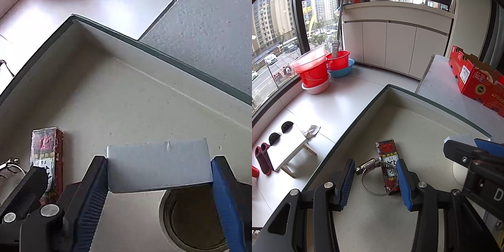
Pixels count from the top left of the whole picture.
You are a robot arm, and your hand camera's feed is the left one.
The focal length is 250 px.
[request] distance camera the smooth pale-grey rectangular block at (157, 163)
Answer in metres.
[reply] About 0.116 m from the camera.
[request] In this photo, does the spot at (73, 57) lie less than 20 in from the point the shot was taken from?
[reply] yes
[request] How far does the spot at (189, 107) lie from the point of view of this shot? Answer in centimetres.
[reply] About 17.1 cm.
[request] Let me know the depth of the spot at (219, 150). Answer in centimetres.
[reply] 15.7 cm, roughly.
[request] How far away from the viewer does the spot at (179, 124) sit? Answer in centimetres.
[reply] Close to 16.9 cm.
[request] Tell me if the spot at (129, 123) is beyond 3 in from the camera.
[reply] yes
